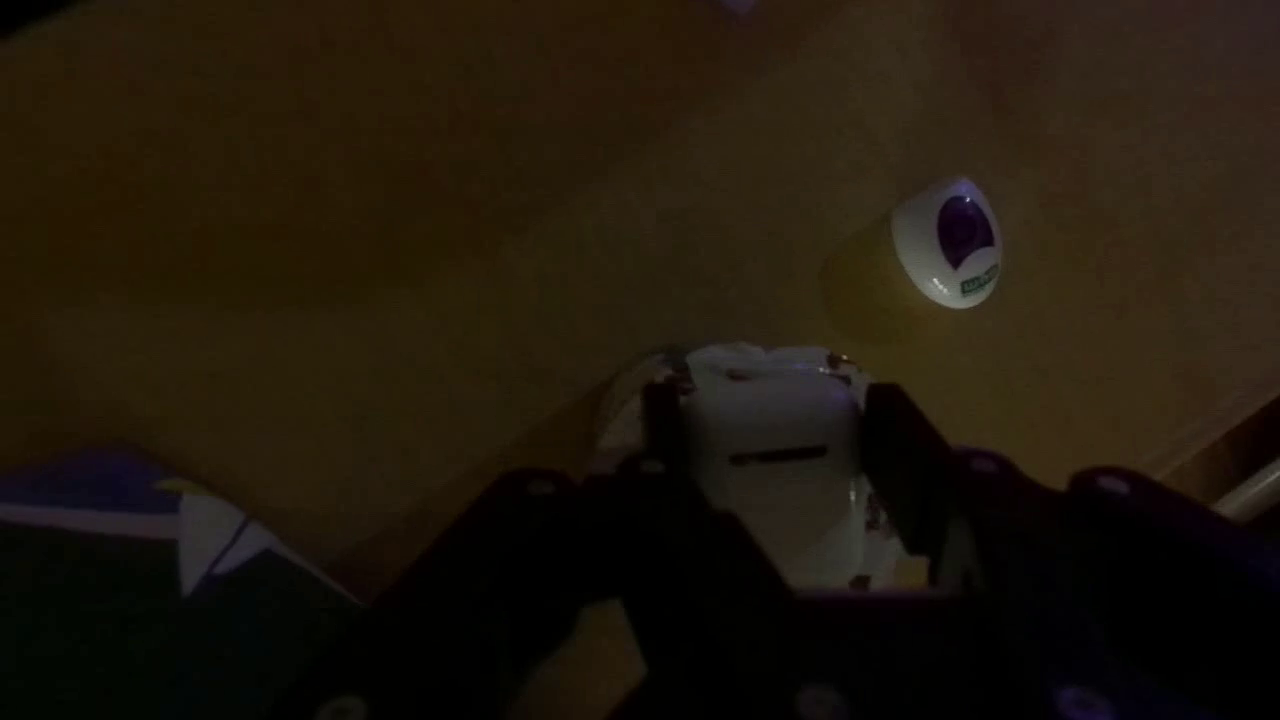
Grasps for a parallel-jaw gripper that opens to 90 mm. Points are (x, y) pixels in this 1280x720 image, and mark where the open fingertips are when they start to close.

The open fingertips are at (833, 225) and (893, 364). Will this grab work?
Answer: No

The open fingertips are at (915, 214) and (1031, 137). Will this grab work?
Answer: No

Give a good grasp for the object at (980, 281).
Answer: [[878, 284], [998, 214]]

